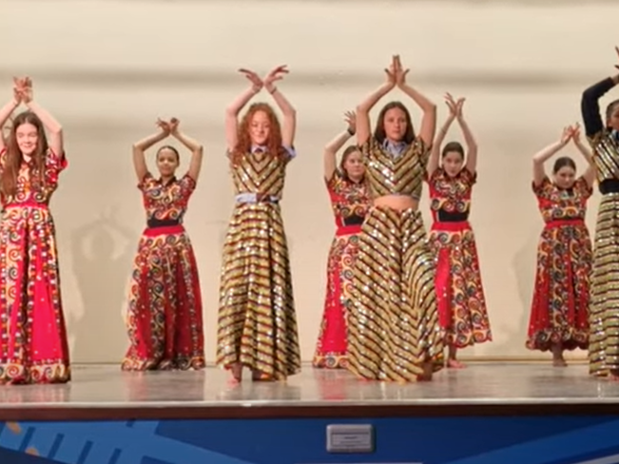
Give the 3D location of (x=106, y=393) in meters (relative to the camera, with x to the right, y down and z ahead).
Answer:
(-0.83, 0.66, 6.56)

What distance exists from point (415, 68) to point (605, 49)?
124cm

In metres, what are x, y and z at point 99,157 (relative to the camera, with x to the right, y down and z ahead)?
(-1.32, -0.47, 9.95)

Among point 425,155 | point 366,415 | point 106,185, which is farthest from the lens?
point 106,185

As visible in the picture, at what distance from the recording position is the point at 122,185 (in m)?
9.95

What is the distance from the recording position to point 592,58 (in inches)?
398

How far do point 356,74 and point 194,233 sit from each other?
1.44 m

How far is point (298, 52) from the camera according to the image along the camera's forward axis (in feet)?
33.0

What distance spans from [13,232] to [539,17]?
4.24 meters

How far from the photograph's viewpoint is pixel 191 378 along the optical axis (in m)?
7.71

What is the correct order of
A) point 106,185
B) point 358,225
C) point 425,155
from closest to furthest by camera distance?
point 425,155
point 358,225
point 106,185

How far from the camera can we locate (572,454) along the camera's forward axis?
5360mm

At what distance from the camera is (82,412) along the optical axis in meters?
5.37

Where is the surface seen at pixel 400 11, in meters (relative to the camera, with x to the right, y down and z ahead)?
(0.59, -1.41, 10.07)

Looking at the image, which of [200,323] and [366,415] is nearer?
[366,415]

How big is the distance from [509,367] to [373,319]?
2.24m

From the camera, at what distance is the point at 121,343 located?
991 centimetres

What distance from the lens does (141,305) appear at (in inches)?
328

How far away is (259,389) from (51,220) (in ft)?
4.30

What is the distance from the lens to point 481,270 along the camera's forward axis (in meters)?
10.1

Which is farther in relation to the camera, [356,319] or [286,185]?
[286,185]

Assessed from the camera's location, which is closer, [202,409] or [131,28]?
[202,409]

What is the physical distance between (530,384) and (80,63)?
4254 millimetres
